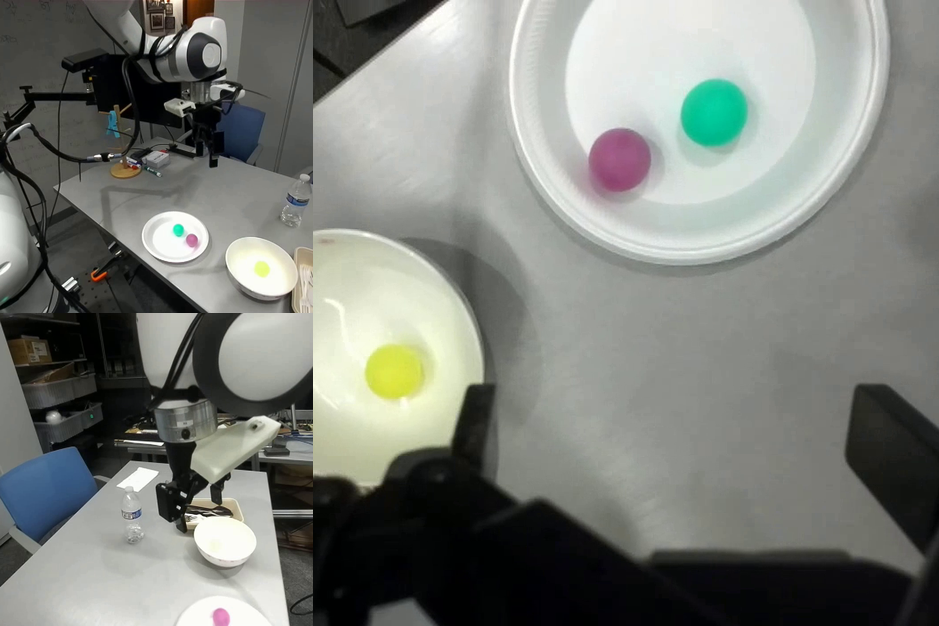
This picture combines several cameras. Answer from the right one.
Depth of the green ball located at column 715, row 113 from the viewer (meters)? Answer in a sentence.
The green ball located at column 715, row 113 is at a depth of 0.39 meters.
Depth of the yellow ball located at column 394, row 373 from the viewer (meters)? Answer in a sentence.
The yellow ball located at column 394, row 373 is at a depth of 0.46 meters.
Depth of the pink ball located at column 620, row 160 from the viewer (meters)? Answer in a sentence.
The pink ball located at column 620, row 160 is at a depth of 0.41 meters.
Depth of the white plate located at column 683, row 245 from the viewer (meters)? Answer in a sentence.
The white plate located at column 683, row 245 is at a depth of 0.43 meters.
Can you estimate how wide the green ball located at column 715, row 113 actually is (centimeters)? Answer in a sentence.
Edge to edge, the green ball located at column 715, row 113 spans 4 centimeters.
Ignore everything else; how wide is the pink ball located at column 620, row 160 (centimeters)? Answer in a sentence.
A grasp on the pink ball located at column 620, row 160 requires a jaw opening of about 4 centimeters.
